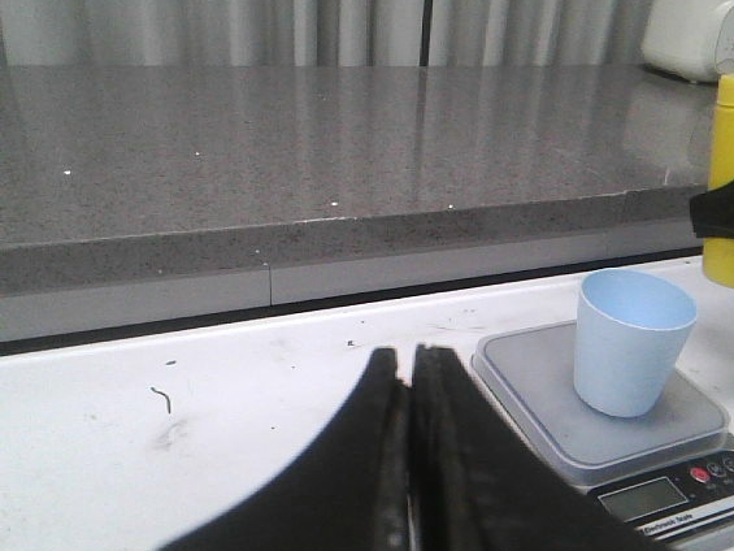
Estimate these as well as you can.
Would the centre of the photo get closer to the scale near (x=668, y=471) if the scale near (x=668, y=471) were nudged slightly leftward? Yes.
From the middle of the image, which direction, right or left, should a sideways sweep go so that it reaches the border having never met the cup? Left.
